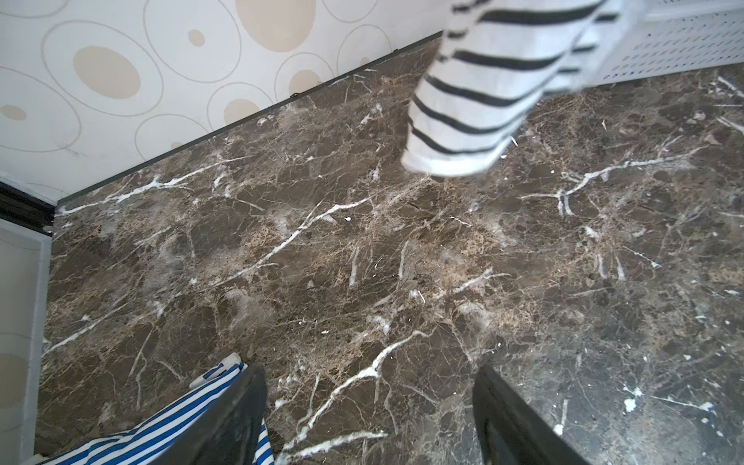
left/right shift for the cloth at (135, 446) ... Left 189 mm
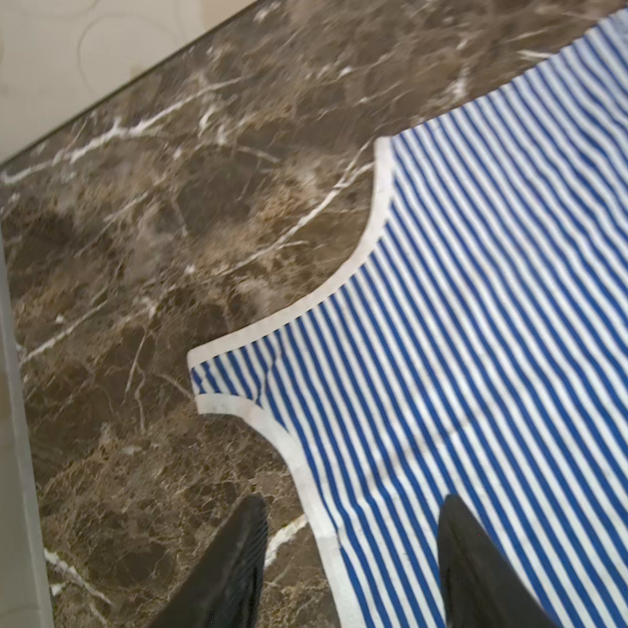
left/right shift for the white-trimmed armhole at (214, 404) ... Left 97 mm
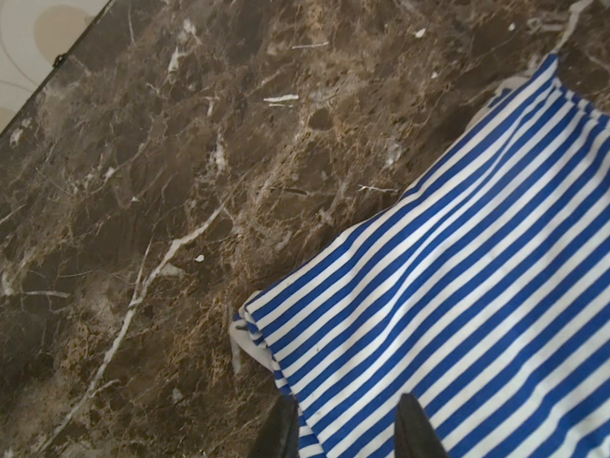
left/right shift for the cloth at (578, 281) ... Right 109 mm
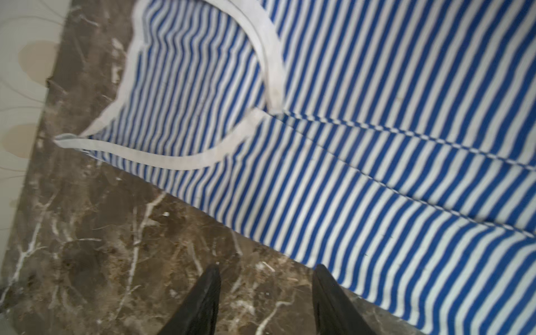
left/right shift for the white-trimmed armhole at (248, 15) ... Left 14 mm
